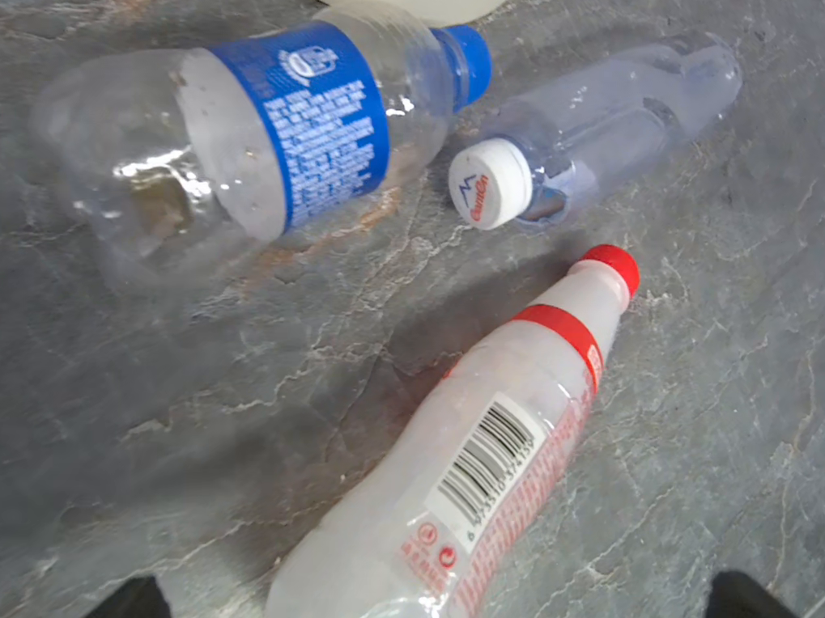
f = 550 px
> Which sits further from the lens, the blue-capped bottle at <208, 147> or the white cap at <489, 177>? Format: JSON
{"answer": "white cap"}
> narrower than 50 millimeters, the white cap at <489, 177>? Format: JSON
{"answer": true}
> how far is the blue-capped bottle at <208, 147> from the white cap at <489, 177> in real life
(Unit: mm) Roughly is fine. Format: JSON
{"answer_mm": 106}
